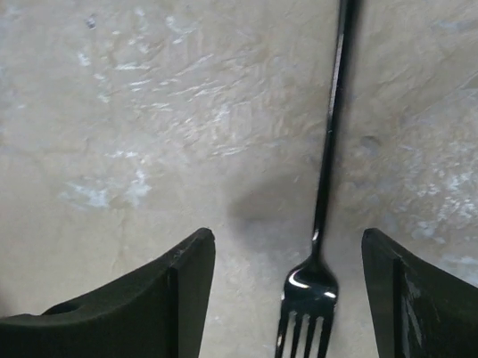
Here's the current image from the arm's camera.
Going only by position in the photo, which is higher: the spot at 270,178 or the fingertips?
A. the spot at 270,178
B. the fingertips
A
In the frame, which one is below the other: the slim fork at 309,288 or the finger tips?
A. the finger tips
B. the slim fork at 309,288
B
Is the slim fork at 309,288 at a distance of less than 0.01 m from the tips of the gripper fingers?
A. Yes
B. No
B
